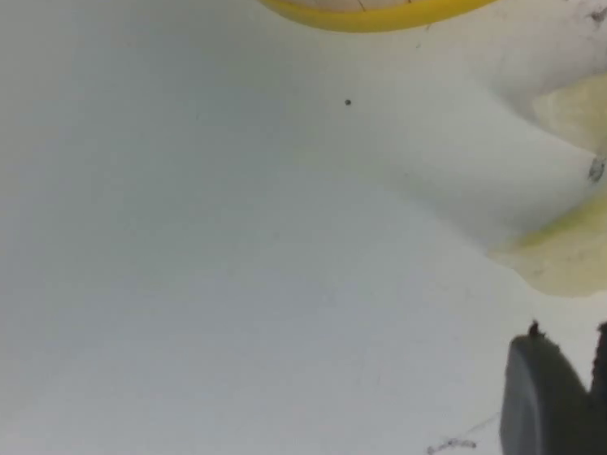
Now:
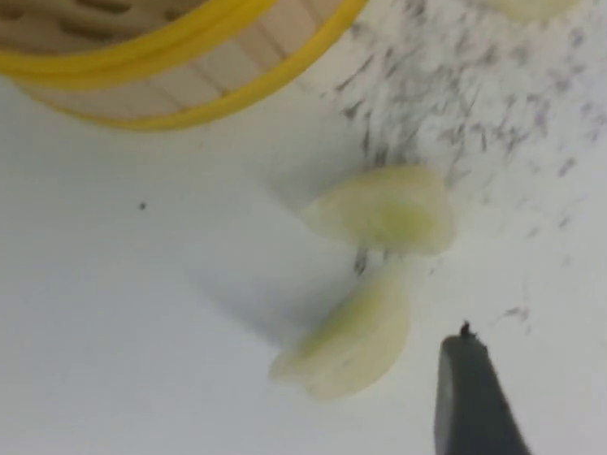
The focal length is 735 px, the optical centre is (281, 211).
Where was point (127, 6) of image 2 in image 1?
out of view
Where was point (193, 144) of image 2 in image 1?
[412, 45]
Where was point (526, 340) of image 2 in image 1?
out of view
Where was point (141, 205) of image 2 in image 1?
[345, 102]
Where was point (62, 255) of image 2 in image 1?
[257, 148]
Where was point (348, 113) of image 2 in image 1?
[595, 17]
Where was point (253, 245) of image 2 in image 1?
[469, 148]
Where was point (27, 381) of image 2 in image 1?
[203, 267]
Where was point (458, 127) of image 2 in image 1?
out of view
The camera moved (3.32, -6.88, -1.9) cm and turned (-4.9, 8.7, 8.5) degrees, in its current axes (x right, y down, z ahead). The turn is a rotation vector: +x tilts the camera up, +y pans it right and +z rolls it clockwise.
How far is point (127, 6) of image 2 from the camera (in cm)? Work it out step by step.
Match in image 1: out of view, so can't triangulate
Depth by eye: about 30.9 cm
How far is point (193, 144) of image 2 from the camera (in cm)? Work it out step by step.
Match in image 1: (412, 45)
Lens distortion: small
With the camera's turn undone = (412, 45) rotated by (4.9, -8.7, -8.5) degrees = (270, -29)
Disparity in y = -29 - 144 = -173 px
Pixels from centre = -29 - 211 = -240 px
Depth = (focal length * move down - pixels from centre * move ahead) / disparity = (735 * (-6.88) - (-240) * (-1.9)) / (-173) = (-5056.8 - 456) / (-173) = -5512.8 / (-173) = 31.9 cm
